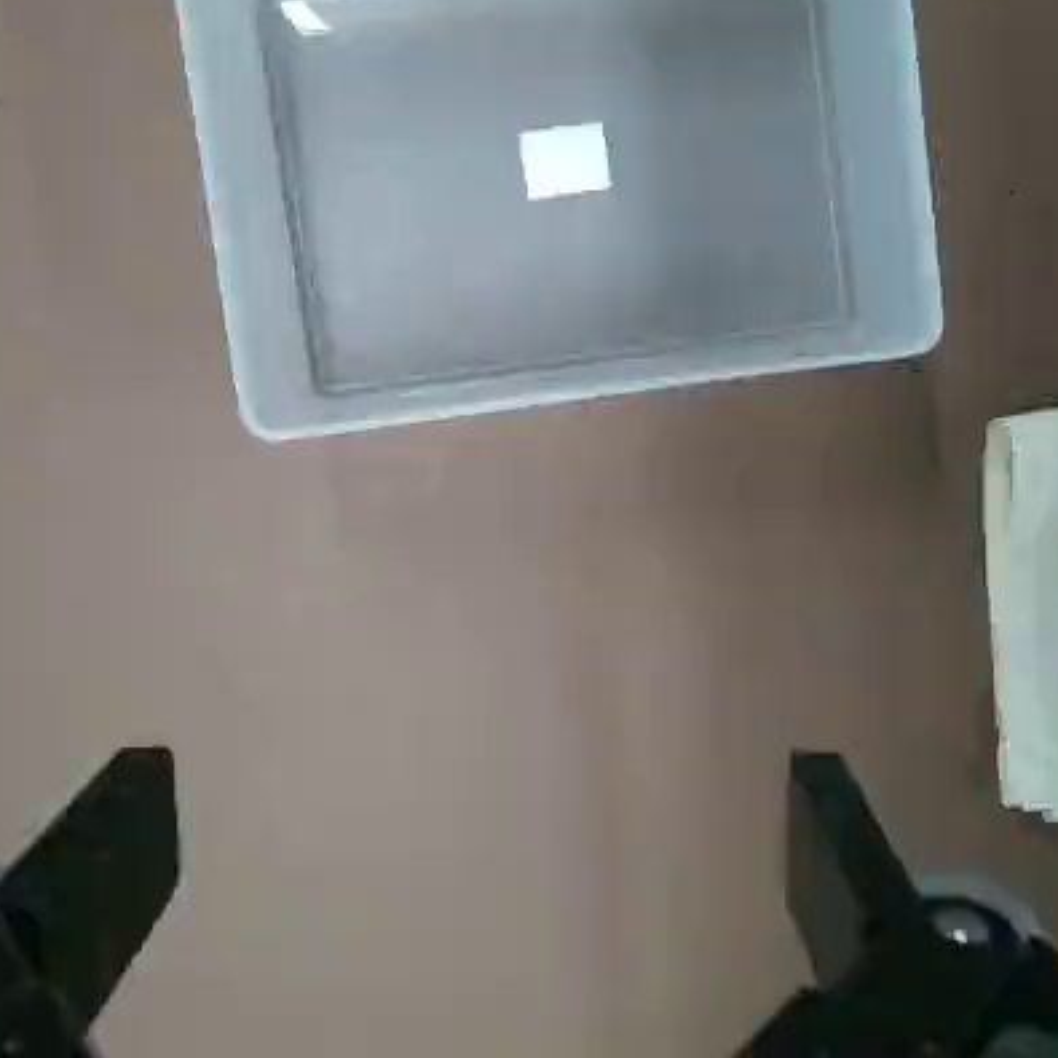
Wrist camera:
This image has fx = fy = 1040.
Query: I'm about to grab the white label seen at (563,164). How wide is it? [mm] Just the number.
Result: 45
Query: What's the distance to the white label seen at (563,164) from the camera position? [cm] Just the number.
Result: 56.6
